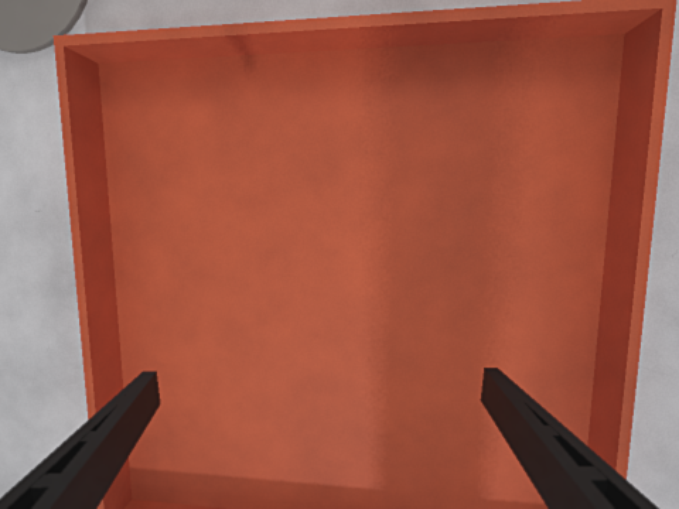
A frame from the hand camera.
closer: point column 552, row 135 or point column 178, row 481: point column 552, row 135
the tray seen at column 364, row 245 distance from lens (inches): 8.5
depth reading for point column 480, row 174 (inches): 8.1
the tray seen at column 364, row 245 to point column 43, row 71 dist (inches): 8.5
